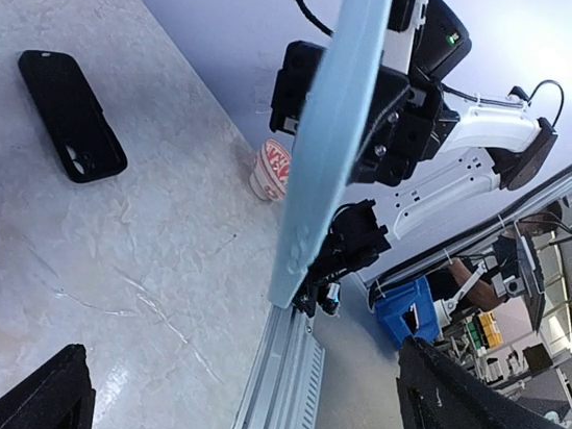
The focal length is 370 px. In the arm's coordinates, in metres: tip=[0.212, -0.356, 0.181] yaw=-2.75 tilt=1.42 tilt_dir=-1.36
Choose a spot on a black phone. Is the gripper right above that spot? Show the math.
Black phone: pixel (91, 154)
Spot straight below the gripper: (24, 414)
Offset right in the picture ≈ -0.027 m, ignoring height (the point only appears right of the landing spot because of the viewpoint)
Offset up in the picture ≈ 0.232 m
Picture right, in the arm's axes = (cos(yaw), sin(yaw)) = (cos(-2.75), sin(-2.75)) = (-0.924, -0.382)
Picture up, in the arm's axes = (-sin(yaw), cos(yaw)) = (0.382, -0.924)
Move = offset right · picture right + offset up · picture up = -0.027 · (-0.924, -0.382) + 0.232 · (0.382, -0.924) = (0.114, -0.204) m
Goal = tip + move = (0.212, -0.356) + (0.114, -0.204) = (0.326, -0.560) m
Length of the move = √(0.114² + (-0.204)²) = 0.234 m
Lined up (within 0.02 m)? 0.234 ≥ 0.02, so no
